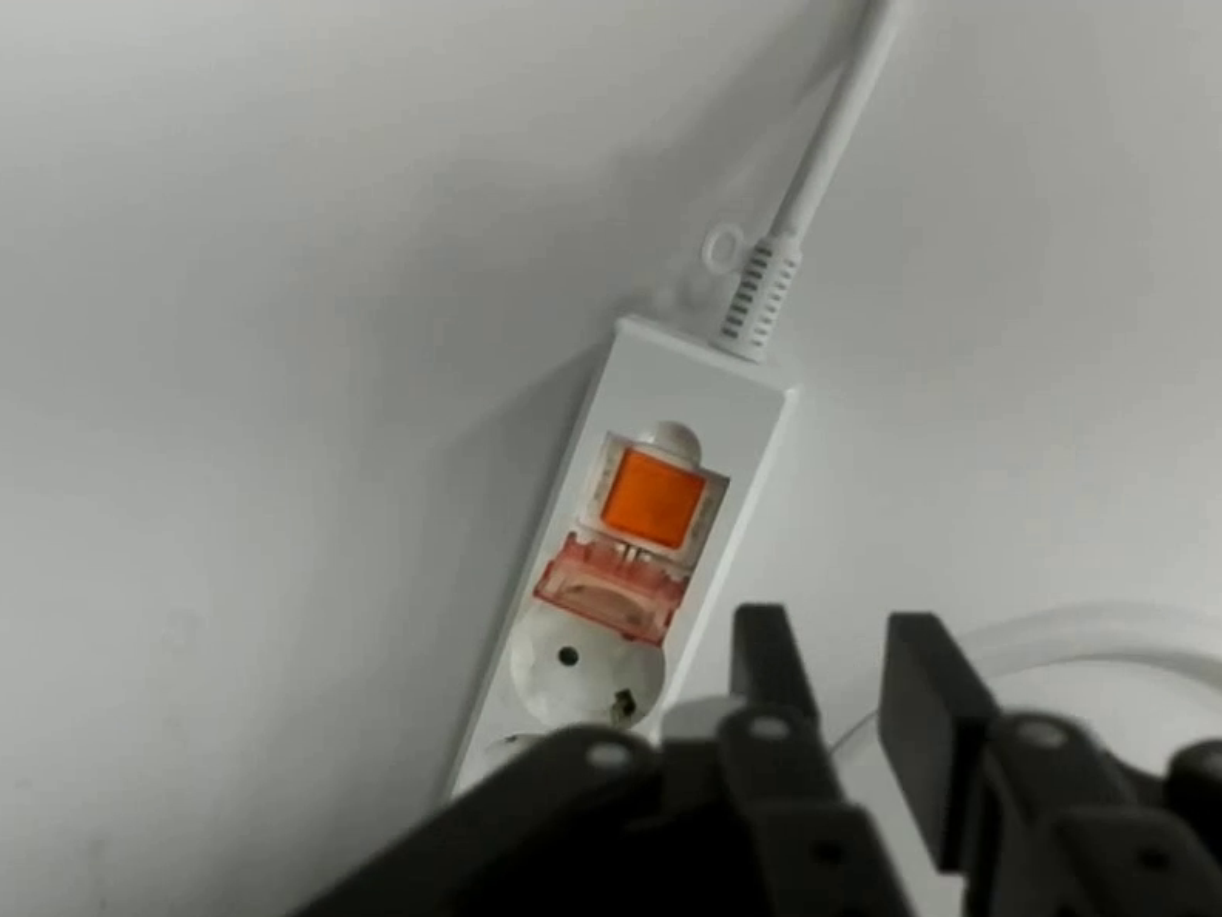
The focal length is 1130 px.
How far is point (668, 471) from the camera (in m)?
0.290
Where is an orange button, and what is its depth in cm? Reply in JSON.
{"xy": [654, 491], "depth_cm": 29.2}
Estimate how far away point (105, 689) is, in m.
0.361
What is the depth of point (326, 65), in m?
0.307
